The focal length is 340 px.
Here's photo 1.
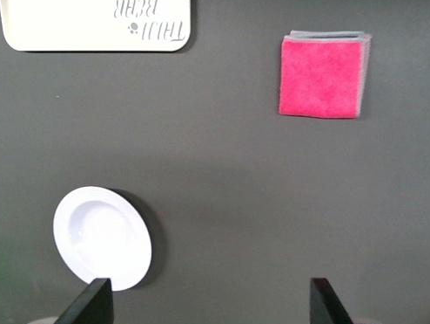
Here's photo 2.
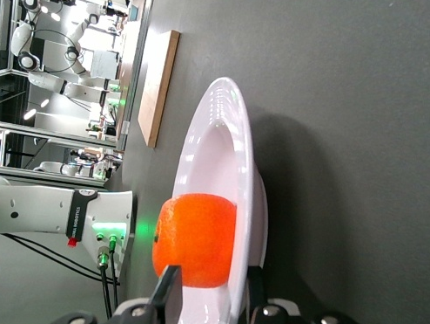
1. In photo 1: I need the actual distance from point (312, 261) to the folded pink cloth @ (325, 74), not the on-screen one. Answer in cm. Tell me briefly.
31.6 cm or so.
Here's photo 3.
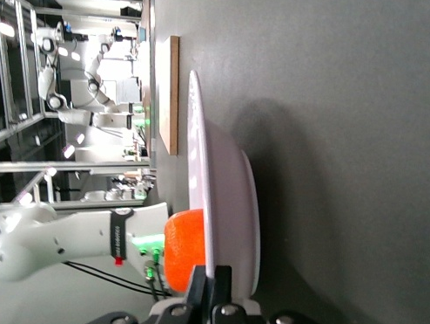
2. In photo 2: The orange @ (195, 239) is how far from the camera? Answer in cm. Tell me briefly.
Roughly 18.9 cm from the viewpoint.
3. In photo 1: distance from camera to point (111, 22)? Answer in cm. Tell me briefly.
About 59.8 cm.
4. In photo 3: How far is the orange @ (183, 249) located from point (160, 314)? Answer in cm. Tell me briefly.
Around 9.7 cm, point to point.
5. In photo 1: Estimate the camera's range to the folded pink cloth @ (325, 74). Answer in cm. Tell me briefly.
Somewhere near 49.7 cm.
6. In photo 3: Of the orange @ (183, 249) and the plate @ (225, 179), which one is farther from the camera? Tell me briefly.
The orange, I'd say.
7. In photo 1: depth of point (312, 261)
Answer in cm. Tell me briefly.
That's 58.1 cm.
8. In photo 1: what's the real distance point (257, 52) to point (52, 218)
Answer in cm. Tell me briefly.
Around 55.7 cm, point to point.
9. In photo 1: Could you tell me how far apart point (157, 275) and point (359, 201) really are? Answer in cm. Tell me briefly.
They're about 42.1 cm apart.
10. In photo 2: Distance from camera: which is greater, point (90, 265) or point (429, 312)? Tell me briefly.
Point (90, 265) is more distant.
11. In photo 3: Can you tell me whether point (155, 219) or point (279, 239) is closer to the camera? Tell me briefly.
Point (279, 239) is closest.
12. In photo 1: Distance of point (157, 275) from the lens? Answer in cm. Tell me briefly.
The camera is 69.0 cm from point (157, 275).
